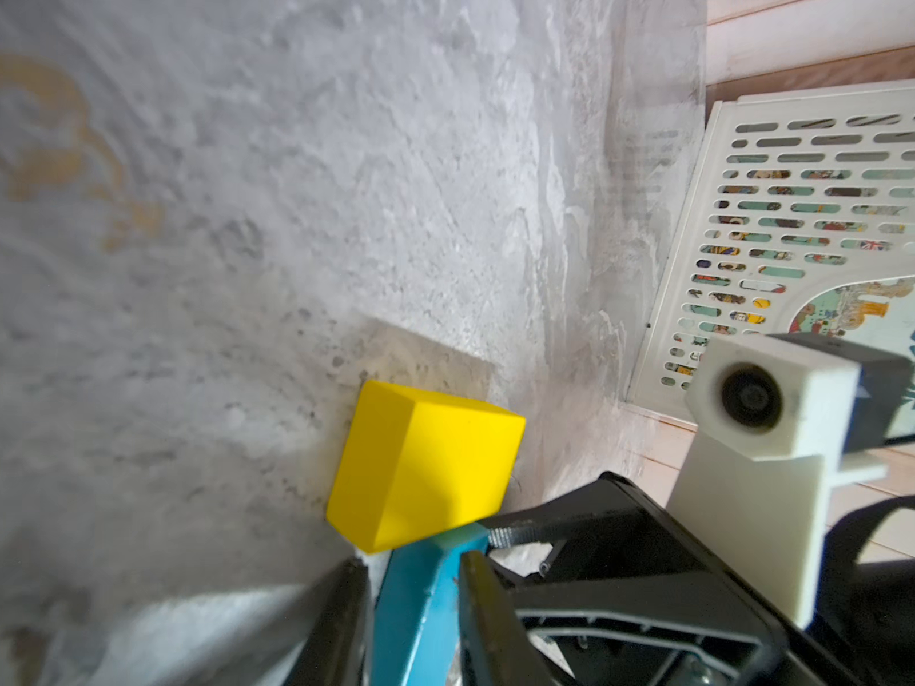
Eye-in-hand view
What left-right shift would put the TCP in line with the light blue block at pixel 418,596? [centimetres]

0.1 cm to the right.

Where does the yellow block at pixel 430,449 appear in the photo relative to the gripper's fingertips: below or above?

Above.

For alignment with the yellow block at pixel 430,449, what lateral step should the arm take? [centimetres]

0.3 cm to the right.

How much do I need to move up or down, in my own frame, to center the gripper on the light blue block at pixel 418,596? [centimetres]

0.7 cm down.

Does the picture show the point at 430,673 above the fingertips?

No.

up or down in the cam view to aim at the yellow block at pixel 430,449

Up.

